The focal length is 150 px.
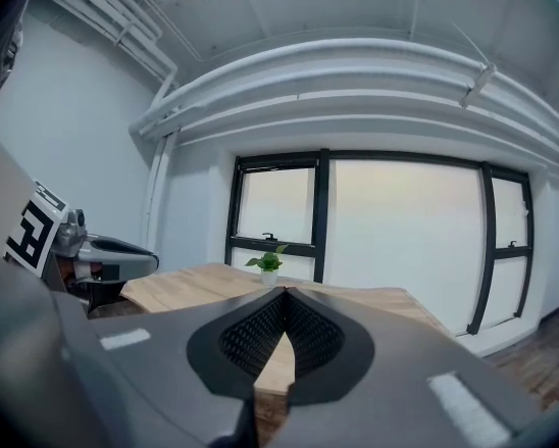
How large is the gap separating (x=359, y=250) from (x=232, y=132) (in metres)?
1.533

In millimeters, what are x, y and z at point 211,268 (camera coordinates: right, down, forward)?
(-491, 326, 1059)

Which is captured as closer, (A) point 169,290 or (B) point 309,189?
(A) point 169,290

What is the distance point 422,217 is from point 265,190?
1421 mm

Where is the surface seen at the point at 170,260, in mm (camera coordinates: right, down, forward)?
(-1161, 400, 1461)

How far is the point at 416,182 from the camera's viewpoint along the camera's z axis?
98.8 cm

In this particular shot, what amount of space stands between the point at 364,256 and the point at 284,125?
4.087ft

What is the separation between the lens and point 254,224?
4.881 ft

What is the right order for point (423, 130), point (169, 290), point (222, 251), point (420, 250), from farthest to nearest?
1. point (222, 251)
2. point (420, 250)
3. point (423, 130)
4. point (169, 290)

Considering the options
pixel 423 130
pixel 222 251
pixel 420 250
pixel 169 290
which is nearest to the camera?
pixel 169 290

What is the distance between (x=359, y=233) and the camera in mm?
1149

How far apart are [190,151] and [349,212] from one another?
5.654ft

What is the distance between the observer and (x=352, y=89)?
705mm

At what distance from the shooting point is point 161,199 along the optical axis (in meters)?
1.413

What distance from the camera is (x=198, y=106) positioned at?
999 millimetres

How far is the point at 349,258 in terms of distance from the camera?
3.824ft

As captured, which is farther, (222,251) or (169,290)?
(222,251)

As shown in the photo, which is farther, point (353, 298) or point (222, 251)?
point (222, 251)

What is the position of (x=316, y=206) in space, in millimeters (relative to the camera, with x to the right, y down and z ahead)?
(305, -142, 1232)

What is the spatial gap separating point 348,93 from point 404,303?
1291 mm

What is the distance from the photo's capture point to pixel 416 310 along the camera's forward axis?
0.461 meters

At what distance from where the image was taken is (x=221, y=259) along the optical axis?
4.764 ft

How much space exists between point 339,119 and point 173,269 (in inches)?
80.68
